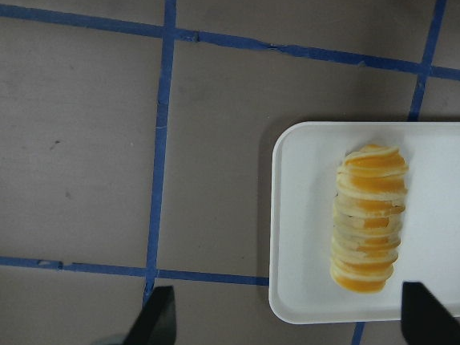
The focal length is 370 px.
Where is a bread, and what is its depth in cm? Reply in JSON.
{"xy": [369, 217], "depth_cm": 33.6}
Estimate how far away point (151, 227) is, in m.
0.371
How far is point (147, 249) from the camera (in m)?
0.377
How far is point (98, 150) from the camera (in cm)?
34.6
